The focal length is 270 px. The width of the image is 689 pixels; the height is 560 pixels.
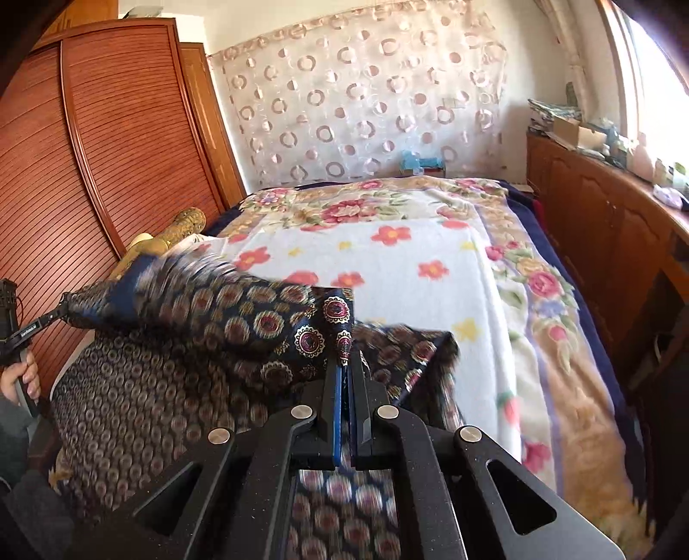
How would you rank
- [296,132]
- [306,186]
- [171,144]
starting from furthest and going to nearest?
[296,132] → [306,186] → [171,144]

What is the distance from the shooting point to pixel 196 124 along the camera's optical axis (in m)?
1.026

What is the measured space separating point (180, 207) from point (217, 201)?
276 mm

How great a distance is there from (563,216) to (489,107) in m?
0.916

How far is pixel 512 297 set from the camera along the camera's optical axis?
518 millimetres

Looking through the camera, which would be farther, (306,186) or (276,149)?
(276,149)

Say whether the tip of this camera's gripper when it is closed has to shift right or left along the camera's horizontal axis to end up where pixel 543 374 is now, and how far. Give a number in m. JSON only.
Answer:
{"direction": "right", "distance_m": 0.341}

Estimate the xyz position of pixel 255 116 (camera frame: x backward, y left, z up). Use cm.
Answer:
(-174.2, 72.9, 144.4)

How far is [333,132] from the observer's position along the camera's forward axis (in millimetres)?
1740

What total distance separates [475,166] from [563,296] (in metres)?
1.562

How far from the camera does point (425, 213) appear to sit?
963 mm

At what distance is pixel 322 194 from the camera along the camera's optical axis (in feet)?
4.273

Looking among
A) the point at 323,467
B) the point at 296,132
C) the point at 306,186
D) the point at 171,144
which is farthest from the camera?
the point at 296,132

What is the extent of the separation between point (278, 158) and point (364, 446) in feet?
7.489

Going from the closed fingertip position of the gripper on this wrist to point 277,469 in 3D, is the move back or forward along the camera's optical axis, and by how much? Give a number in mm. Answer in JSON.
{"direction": "back", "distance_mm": 76}

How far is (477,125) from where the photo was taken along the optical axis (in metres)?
1.431

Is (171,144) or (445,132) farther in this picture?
(445,132)

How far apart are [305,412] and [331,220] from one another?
3.334 feet

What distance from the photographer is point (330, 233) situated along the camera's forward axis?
1.308ft

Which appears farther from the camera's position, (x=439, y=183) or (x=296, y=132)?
(x=296, y=132)

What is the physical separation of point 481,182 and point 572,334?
3.339 ft

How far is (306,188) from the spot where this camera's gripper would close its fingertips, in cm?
141.7

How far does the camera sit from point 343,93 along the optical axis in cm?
152.7

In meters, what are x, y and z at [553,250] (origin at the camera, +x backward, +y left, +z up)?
(-0.627, -0.637, 0.132)

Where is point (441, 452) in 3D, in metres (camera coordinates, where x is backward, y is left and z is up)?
(-0.062, -0.027, -0.044)

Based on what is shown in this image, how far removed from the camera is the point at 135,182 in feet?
2.572

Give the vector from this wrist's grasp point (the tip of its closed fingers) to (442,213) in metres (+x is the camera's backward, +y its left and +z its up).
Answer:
(-0.811, -0.372, 0.343)
